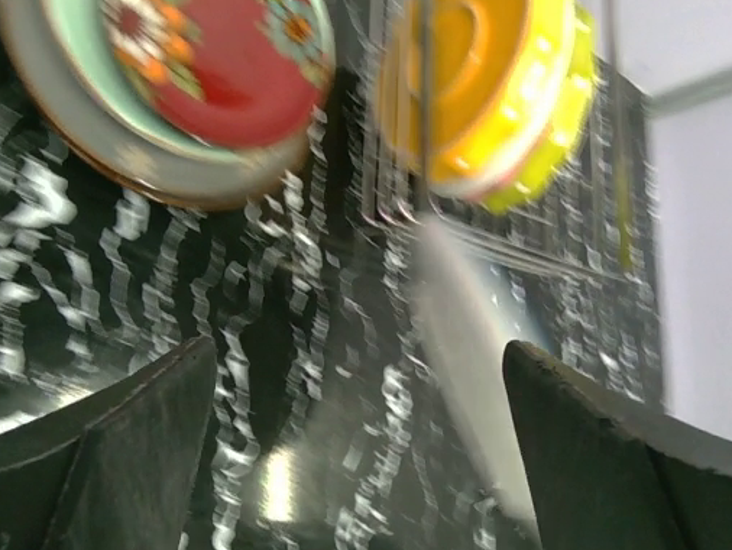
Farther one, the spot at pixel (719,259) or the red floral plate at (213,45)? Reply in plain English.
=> Of the spot at pixel (719,259) and the red floral plate at (213,45), the more distant from the viewpoint is the spot at pixel (719,259).
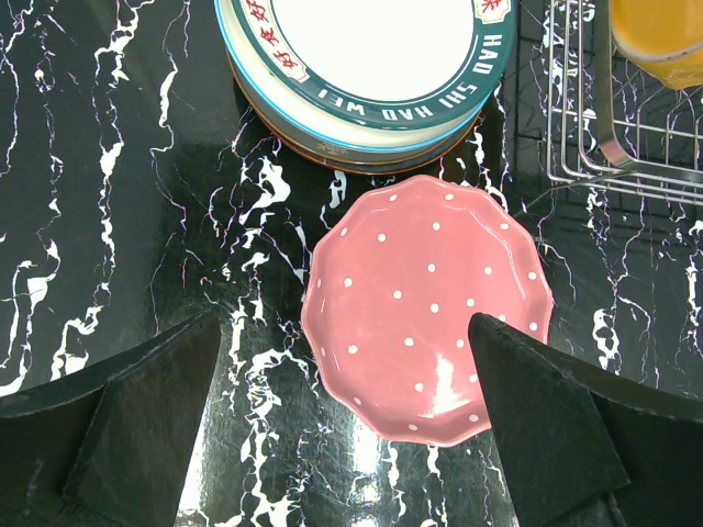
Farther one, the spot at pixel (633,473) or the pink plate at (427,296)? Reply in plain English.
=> Of the spot at pixel (633,473) and the pink plate at (427,296), the more distant from the viewpoint is the pink plate at (427,296).
